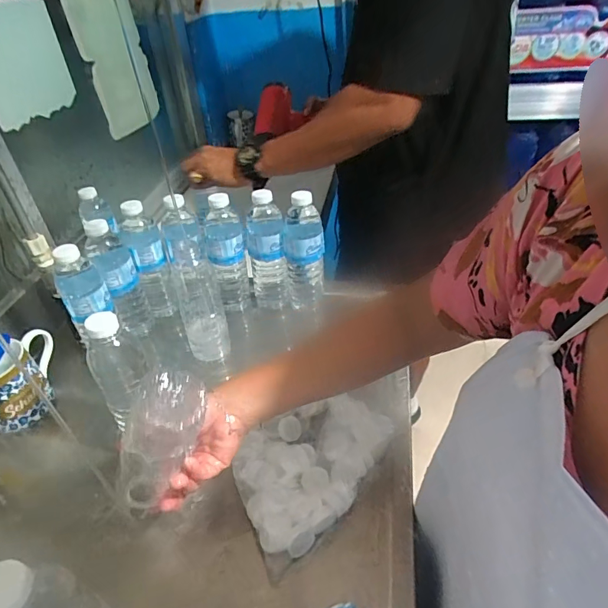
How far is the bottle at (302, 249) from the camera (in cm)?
70.1
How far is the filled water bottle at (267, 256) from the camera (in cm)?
70.3
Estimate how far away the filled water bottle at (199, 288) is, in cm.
65.5
